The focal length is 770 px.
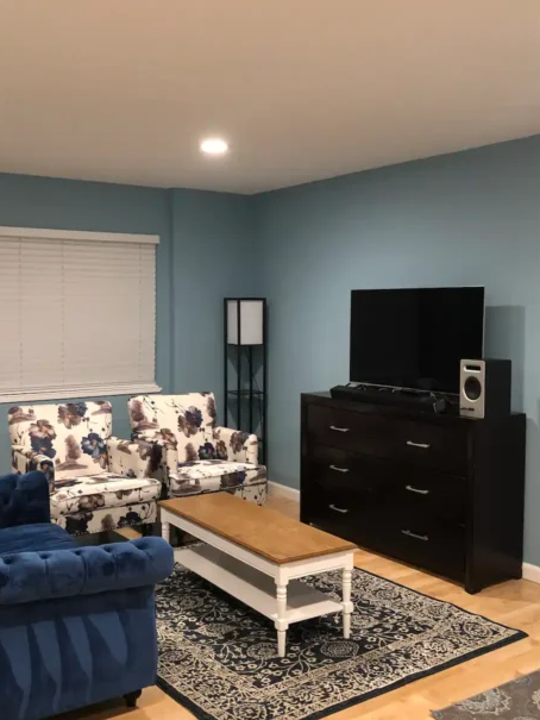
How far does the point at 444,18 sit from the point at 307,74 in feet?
2.41

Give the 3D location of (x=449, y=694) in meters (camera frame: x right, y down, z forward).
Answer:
(0.72, 1.34, 3.08)

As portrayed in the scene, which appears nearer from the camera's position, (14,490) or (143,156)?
(14,490)

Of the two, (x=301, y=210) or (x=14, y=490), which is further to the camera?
(x=301, y=210)

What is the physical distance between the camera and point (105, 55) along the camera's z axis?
116 inches

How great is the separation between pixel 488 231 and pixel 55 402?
3342 mm

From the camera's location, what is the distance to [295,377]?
6.22 meters

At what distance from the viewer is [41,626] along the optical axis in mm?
2646

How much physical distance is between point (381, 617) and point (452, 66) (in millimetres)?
2548

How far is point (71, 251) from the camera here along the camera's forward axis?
5761mm

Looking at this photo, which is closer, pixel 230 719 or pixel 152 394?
pixel 230 719

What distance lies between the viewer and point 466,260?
4.69 meters

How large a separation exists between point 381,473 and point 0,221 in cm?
318

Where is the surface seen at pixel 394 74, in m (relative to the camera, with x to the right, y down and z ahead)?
(0.52, -1.19, 3.19)

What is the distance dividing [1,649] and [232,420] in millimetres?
4090

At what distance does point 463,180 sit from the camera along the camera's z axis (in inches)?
185

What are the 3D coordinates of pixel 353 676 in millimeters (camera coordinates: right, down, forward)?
(350, 1321, 3201)

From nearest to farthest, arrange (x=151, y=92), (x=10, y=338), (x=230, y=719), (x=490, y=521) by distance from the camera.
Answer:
1. (x=230, y=719)
2. (x=151, y=92)
3. (x=490, y=521)
4. (x=10, y=338)

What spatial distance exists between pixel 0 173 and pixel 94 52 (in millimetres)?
2772

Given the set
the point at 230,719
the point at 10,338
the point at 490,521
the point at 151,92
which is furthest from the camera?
the point at 10,338

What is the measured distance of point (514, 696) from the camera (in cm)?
305

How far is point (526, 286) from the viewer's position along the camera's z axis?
170 inches

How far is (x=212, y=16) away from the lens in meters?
2.57
